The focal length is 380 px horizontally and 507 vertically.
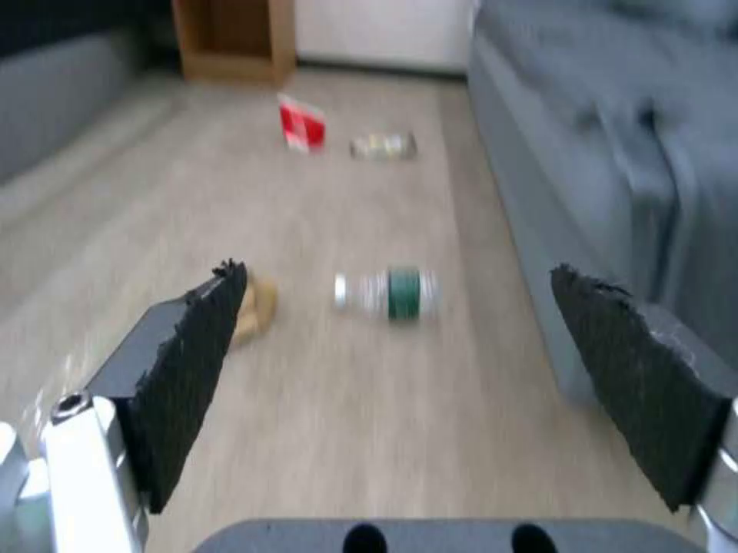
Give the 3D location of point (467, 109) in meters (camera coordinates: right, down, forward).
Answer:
(0.383, -0.495, 1.466)

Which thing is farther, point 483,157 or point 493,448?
point 483,157

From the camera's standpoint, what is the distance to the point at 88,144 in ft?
3.53

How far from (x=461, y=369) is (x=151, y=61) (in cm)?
173.5

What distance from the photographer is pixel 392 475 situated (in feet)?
1.50

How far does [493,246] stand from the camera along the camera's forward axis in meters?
0.82

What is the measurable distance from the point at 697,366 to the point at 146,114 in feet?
4.96

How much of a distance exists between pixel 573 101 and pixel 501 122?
1.386ft

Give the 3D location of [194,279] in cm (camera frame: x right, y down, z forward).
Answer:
(-32.5, 0.3, 69.1)

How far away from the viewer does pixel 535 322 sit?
2.156 ft

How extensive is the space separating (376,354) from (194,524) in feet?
0.97

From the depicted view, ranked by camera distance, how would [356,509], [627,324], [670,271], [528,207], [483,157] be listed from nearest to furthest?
1. [627,324]
2. [670,271]
3. [356,509]
4. [528,207]
5. [483,157]

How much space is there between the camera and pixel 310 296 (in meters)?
0.67

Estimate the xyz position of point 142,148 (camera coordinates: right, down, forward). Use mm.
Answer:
(-658, -279, 1073)

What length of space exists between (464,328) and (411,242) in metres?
0.22

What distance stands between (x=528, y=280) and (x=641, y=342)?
2.185 feet

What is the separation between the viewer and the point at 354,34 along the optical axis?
5.554 ft

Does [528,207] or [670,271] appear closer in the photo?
[670,271]

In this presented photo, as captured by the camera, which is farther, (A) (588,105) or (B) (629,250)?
(A) (588,105)

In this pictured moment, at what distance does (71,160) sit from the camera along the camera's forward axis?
994 mm

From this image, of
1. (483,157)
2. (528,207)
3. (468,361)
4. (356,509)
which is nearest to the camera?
(356,509)

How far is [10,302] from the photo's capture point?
623 millimetres

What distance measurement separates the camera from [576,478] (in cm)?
46.3
